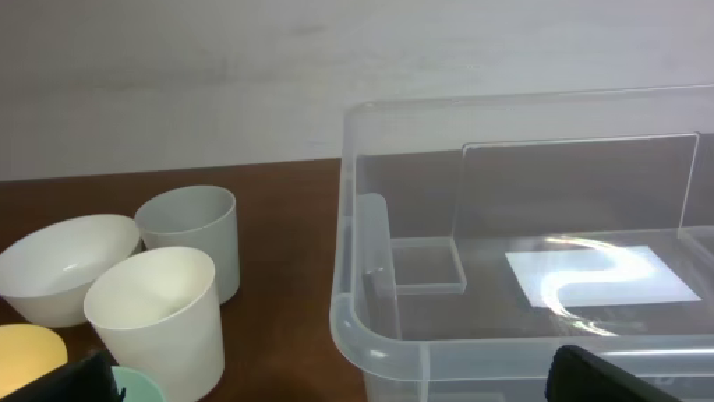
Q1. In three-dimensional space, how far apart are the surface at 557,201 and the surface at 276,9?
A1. 38.4 cm

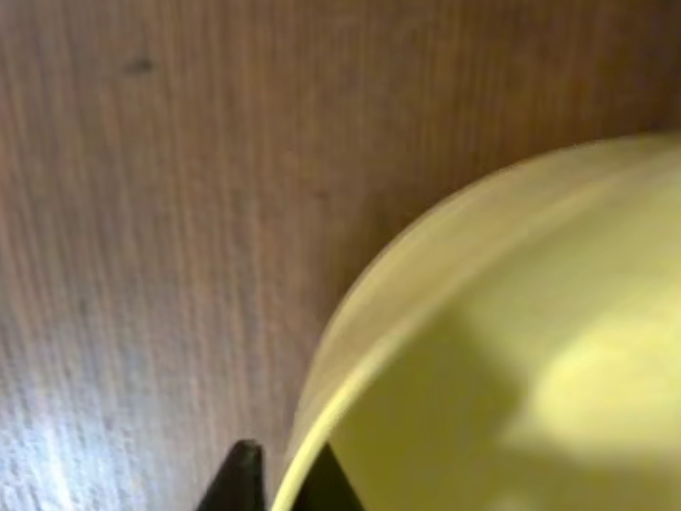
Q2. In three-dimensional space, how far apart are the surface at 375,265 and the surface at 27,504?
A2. 9.1 cm

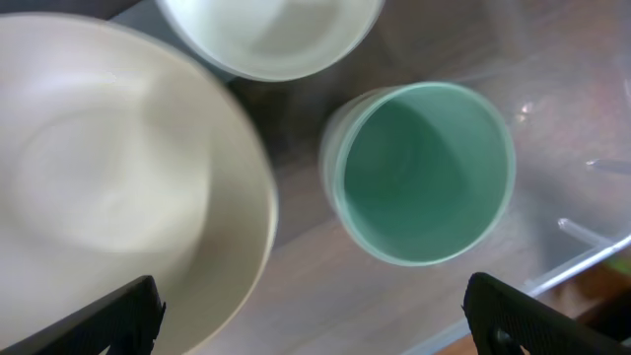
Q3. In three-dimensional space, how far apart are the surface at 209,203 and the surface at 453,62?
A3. 21.5 cm

